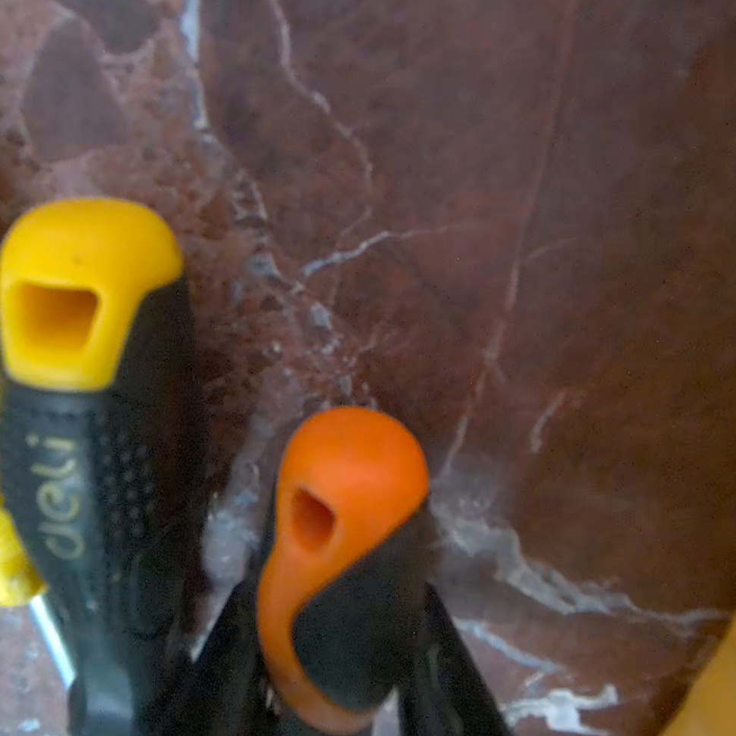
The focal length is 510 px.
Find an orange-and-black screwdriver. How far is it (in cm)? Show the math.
Pixel: (348, 554)
Edge pixels: (261, 574), (423, 602)
Span in pixels = √((423 − 261)² + (602 − 574)²) = 164 px
Real span ≈ 2.3 cm
Distance from the camera = focal length × real span ÷ span in pixels = 510 × 2.3 ÷ 164 = 7.2 cm
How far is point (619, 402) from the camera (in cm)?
8.4
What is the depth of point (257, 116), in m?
0.07
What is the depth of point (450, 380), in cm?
8.3
